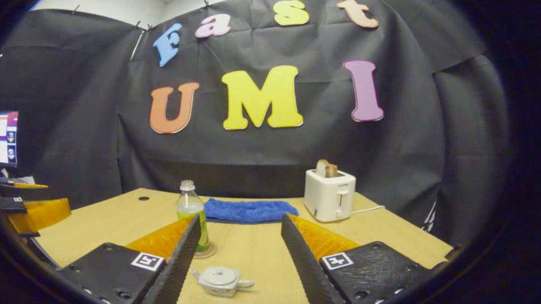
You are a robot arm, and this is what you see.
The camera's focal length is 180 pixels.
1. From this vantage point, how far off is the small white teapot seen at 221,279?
211 millimeters
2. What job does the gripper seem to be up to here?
Possibly reaching for a tabletop object
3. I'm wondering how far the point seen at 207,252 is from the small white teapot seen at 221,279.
186 millimeters
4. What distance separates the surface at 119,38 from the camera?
727 millimeters
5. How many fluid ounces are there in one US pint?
16 fluid ounces
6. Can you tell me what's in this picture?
A gripper with black and orange jaws reaches over a light wooden table holding a bottle, a blue towel, a white toaster with bread and a small white teapot-like object, with colorful letters on a black curtain behind.
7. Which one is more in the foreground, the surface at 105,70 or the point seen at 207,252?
the point seen at 207,252
